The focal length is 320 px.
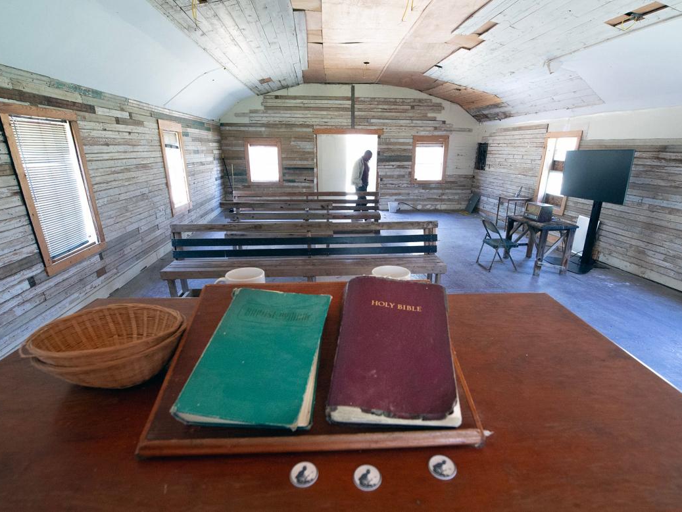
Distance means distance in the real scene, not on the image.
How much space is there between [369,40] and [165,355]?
5.53 metres

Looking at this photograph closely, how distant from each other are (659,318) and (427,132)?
6894 millimetres

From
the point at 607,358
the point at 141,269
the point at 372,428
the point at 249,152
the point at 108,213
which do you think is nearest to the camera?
the point at 372,428

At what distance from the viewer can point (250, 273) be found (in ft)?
3.97

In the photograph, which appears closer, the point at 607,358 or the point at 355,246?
the point at 607,358

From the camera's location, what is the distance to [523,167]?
694cm

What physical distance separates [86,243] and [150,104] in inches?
98.3

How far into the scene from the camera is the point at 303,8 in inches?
149

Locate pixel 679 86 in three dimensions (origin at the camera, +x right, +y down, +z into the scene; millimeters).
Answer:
(4027, -2014, 3513)

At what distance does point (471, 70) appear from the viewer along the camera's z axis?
5615 mm

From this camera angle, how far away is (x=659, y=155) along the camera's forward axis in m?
4.05

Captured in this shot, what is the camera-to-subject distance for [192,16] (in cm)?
340

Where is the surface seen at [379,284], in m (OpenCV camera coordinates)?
(0.10, 0.07, 0.76)

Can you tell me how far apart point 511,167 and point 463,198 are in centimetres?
198

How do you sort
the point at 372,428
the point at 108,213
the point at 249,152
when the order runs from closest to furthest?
1. the point at 372,428
2. the point at 108,213
3. the point at 249,152

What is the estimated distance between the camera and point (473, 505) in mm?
465

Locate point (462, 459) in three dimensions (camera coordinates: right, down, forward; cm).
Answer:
(21, 35, 53)

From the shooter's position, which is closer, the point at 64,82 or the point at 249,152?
the point at 64,82

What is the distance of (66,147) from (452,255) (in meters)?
5.23

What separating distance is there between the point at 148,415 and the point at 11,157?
10.5 feet

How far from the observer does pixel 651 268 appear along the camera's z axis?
4.22 metres

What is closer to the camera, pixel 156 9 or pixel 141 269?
pixel 156 9

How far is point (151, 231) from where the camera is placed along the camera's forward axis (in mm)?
4919
